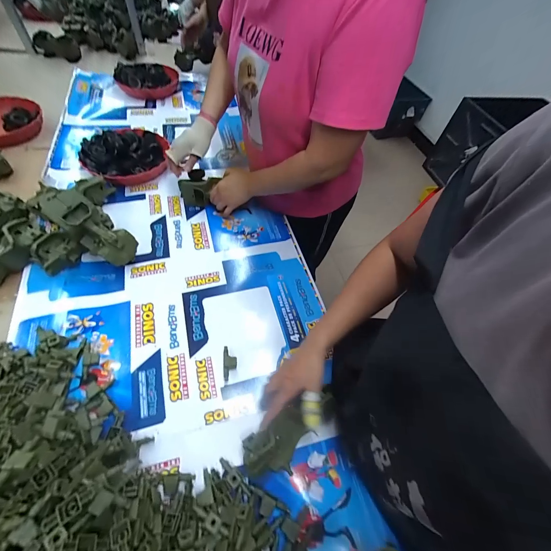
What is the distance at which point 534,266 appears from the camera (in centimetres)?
16.7

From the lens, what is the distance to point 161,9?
137.9 cm

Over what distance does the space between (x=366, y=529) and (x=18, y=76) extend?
169.4cm

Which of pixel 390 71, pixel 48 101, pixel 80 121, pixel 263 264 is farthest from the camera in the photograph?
pixel 48 101

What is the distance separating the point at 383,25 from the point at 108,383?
70.1 centimetres

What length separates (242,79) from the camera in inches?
20.53

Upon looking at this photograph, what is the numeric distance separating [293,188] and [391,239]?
27.6 cm

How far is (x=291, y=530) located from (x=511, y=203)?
0.488m

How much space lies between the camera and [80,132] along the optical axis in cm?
85.6

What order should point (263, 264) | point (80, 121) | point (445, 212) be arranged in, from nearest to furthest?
point (445, 212) < point (263, 264) < point (80, 121)

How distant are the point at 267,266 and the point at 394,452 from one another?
469 millimetres

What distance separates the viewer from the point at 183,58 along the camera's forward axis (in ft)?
3.527

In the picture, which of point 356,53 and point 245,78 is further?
point 245,78

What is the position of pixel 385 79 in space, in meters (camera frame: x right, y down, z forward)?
(0.175, -0.312, 0.426)

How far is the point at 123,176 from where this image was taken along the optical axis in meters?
0.719

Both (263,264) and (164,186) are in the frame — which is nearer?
(263,264)

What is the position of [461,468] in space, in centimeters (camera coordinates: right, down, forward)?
(13.2, 13.6, 19.0)

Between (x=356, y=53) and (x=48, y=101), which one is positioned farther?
(x=48, y=101)

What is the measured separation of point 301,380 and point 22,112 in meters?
1.129

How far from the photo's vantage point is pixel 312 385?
403 millimetres

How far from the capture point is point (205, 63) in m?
1.088

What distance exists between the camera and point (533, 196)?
0.567 ft

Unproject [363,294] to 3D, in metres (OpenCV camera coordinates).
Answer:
(0.126, 0.027, 0.385)
